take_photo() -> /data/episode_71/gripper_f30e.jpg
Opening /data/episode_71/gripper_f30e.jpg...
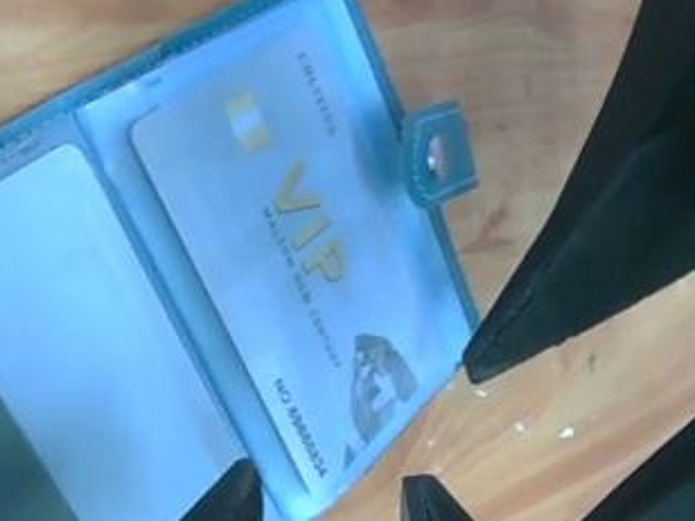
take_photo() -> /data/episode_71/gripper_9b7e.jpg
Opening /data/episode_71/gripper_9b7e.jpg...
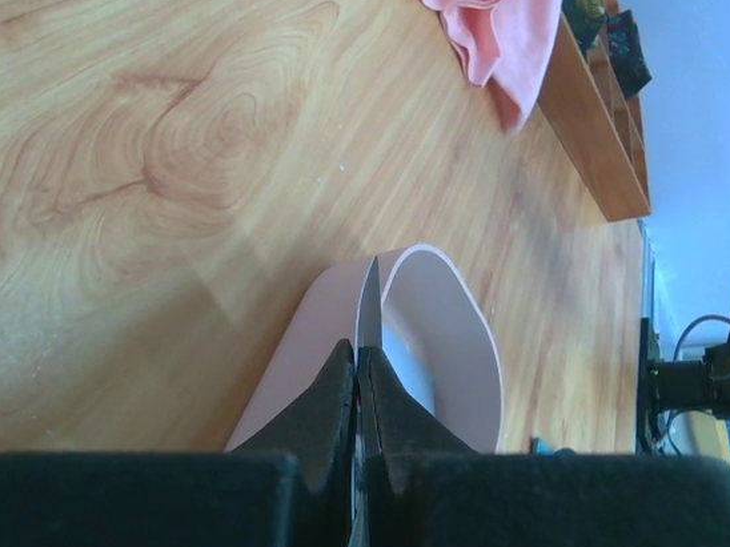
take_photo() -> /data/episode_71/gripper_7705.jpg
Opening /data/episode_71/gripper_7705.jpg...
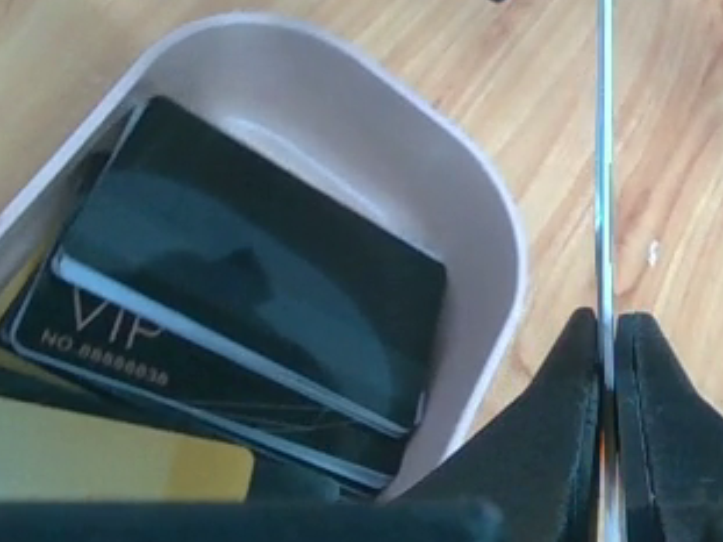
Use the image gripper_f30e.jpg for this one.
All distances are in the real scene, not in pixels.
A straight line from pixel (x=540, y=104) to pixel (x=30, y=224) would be 176 mm long.
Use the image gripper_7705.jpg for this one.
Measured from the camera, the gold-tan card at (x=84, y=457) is 210 mm away.
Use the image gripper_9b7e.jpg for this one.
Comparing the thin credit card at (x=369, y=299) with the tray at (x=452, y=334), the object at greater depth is the tray.
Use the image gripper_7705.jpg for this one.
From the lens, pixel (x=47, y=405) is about 211 mm away.
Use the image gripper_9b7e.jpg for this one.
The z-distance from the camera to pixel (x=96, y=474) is 33 mm.
